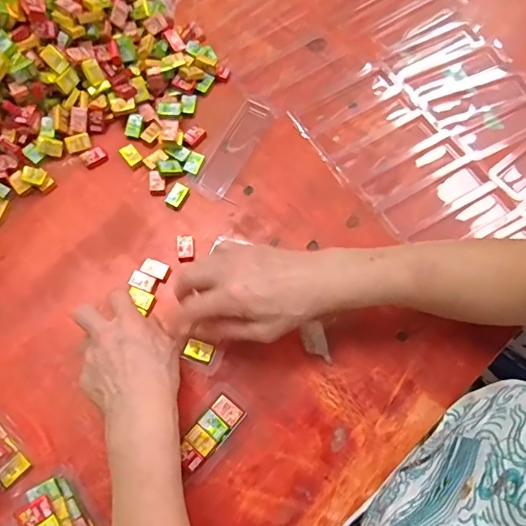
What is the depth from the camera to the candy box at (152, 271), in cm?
45.6
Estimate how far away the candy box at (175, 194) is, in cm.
48.0
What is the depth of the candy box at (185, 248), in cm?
46.2
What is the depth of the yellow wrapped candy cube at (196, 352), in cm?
42.6
